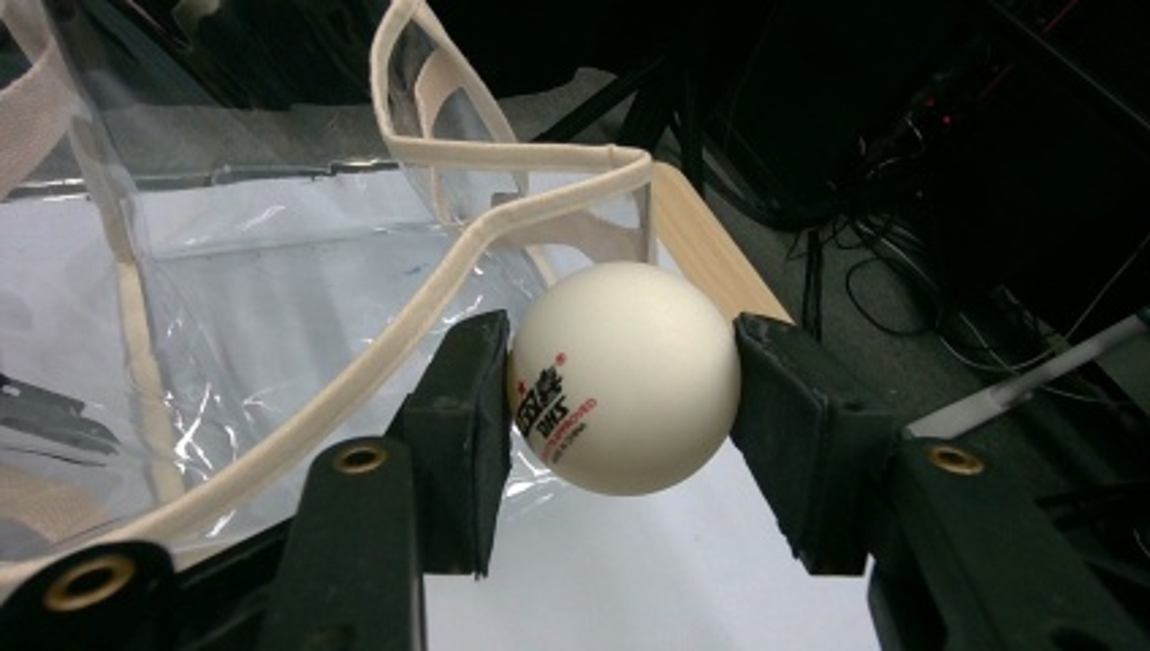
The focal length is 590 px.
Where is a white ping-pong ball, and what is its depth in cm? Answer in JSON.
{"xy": [625, 356], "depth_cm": 8.3}
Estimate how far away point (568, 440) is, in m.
0.084
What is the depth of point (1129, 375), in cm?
123.3
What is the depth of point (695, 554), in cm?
33.8
